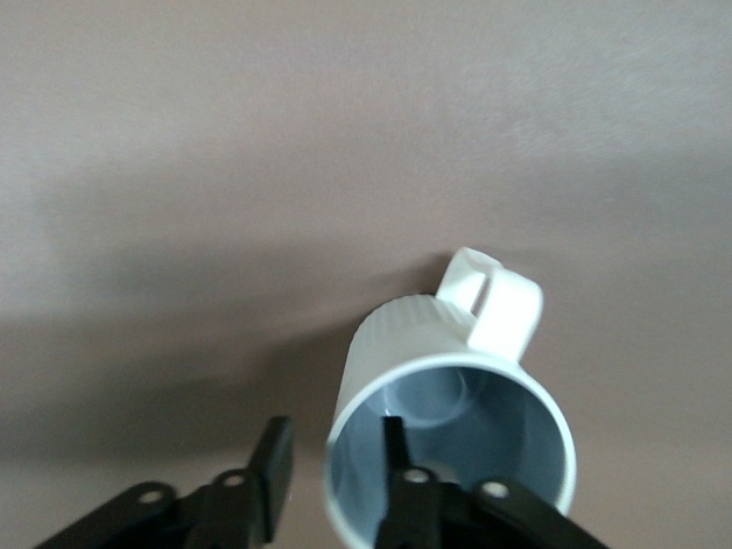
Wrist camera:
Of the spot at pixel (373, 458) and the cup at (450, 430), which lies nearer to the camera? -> The spot at pixel (373, 458).
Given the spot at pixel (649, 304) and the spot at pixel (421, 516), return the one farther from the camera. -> The spot at pixel (649, 304).
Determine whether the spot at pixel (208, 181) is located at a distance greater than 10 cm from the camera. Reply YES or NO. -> YES.
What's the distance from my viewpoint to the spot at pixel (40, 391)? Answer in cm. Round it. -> Around 24 cm.
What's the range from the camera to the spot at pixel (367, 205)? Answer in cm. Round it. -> Around 22 cm.
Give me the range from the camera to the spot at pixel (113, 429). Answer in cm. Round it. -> Around 24 cm.
